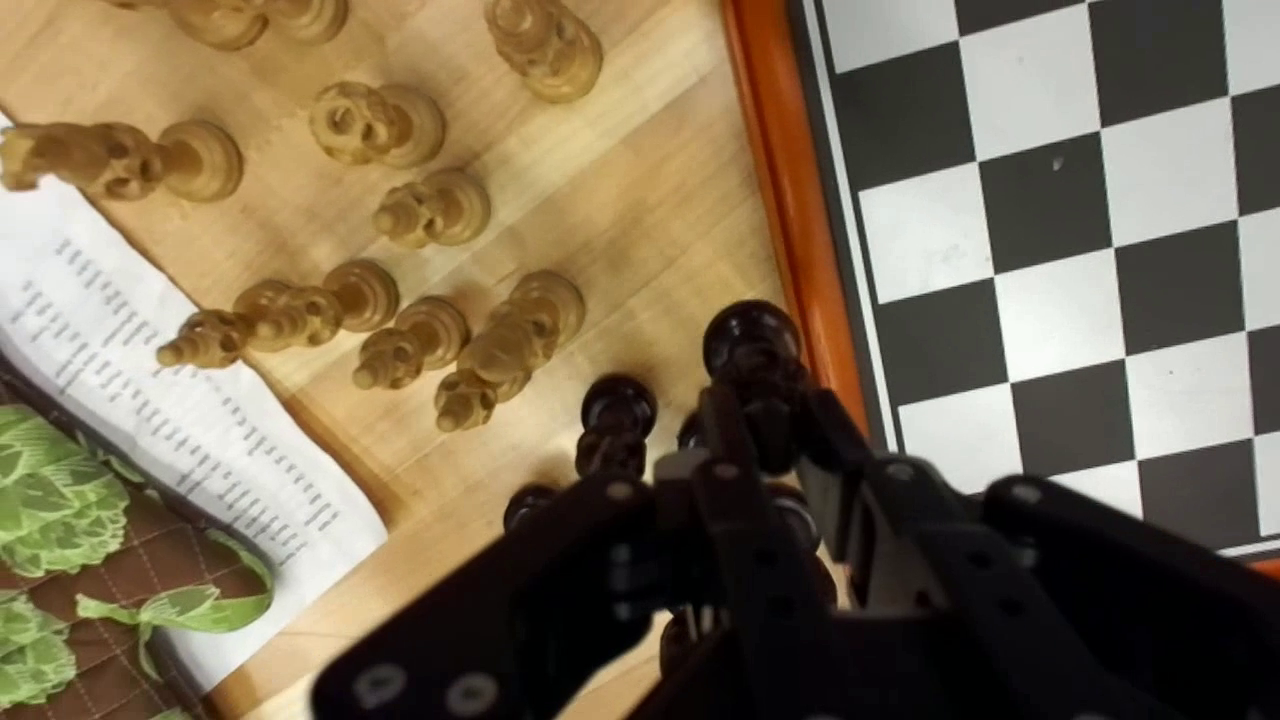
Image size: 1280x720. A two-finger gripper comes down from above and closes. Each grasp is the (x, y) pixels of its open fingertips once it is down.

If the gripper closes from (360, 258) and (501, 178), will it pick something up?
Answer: Yes

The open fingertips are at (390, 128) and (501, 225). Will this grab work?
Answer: No

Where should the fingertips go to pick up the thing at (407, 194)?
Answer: [[356, 246], [495, 173]]

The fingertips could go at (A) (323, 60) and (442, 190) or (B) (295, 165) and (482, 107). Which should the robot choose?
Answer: B

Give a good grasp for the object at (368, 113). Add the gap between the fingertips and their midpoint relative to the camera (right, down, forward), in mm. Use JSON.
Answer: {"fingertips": [[306, 143], [463, 109]], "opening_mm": 57, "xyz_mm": [-88, -80, 252]}

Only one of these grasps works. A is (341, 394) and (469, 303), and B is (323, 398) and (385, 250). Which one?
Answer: A

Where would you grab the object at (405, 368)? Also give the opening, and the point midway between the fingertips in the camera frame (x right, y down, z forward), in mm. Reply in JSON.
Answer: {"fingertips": [[379, 284], [422, 416]], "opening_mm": 49, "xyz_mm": [-84, -3, 259]}

